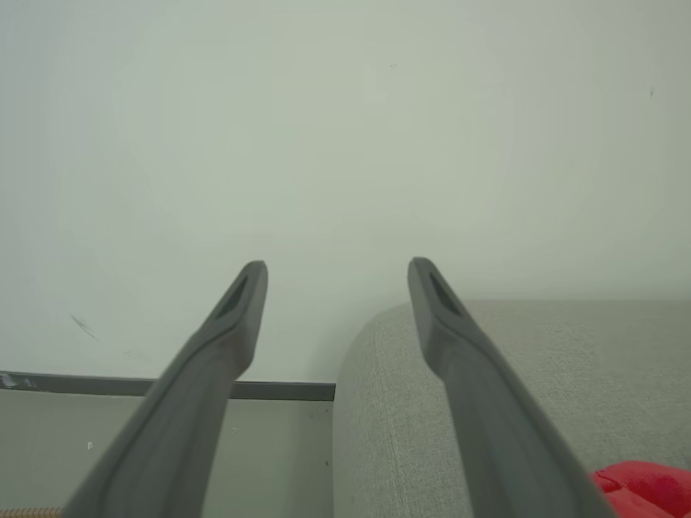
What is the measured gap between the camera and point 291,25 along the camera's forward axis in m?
0.392

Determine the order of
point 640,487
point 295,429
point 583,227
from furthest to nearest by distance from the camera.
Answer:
point 295,429, point 583,227, point 640,487

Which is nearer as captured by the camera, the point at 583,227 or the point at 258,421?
the point at 583,227

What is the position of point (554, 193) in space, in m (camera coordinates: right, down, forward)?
(0.285, -0.090, 0.499)

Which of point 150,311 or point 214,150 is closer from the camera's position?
point 214,150

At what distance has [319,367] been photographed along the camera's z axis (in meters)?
0.655

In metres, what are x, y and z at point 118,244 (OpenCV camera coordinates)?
(-0.345, -0.023, 0.516)

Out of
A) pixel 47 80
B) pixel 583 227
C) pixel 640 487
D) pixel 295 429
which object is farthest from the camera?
pixel 295 429

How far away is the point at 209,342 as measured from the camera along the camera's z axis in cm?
7.9

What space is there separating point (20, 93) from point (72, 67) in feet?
0.280

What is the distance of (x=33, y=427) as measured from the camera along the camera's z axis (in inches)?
23.01

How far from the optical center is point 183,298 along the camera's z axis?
1.863 feet

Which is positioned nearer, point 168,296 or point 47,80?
point 47,80

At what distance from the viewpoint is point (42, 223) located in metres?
0.495

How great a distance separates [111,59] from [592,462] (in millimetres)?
603

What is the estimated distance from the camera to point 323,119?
0.444 meters

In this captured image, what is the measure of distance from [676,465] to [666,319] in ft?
0.686

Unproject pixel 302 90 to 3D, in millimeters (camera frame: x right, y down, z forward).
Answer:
(-51, -206, 426)

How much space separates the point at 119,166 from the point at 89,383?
1.504ft

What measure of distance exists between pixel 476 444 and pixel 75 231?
0.619 meters

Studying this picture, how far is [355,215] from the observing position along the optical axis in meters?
0.508

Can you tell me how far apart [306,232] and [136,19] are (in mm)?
330

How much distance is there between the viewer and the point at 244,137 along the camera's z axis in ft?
1.480
